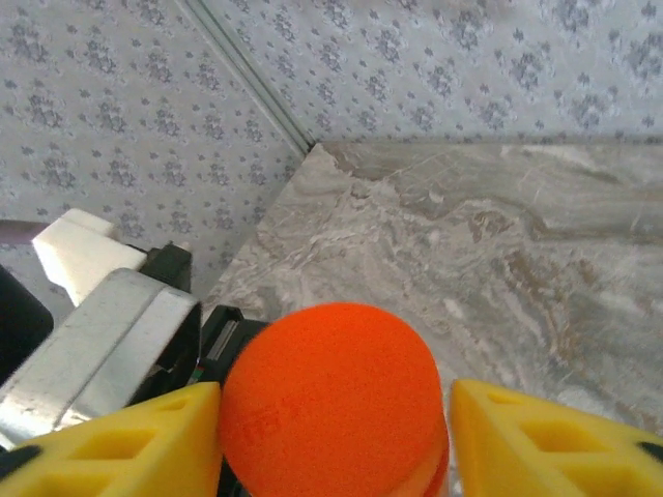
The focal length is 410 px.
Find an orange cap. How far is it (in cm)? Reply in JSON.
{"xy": [333, 398], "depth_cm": 8.2}
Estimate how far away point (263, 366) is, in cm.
9.1
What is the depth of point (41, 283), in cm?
60.5
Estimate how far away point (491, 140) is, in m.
0.60
